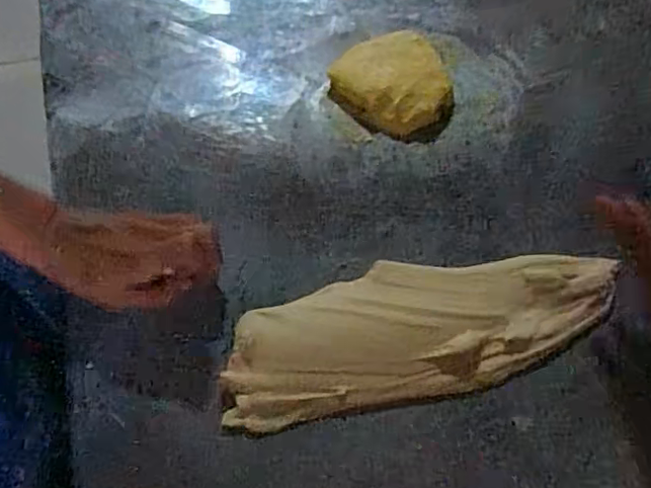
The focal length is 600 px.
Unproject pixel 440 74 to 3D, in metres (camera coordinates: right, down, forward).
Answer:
(0.099, -0.146, 0.515)

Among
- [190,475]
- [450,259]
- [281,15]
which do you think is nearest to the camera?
[190,475]

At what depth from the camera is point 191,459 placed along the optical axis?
449mm

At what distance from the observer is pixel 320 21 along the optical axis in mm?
548

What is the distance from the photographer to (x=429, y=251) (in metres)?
0.49

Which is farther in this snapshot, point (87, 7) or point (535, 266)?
point (87, 7)

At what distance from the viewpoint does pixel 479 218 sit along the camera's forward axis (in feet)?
1.68

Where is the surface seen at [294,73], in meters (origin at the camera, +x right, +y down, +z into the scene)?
(-0.028, -0.153, 0.532)

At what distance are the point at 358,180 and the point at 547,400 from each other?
23.3 centimetres

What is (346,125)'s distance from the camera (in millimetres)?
518

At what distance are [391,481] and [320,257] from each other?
18.2 centimetres

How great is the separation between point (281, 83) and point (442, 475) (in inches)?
13.86

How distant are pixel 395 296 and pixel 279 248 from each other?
0.334 ft

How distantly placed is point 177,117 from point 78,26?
0.13 m

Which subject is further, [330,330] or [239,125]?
[239,125]

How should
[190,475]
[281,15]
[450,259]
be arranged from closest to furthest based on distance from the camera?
1. [190,475]
2. [450,259]
3. [281,15]

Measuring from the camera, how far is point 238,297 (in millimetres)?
477

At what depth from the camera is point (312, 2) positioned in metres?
0.55

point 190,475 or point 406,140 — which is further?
point 406,140

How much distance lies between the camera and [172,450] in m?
0.45

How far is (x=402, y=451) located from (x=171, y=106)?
34.5 centimetres

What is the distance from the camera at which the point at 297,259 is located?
49.0 cm

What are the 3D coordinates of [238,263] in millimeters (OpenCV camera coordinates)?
(-71, 16, 484)
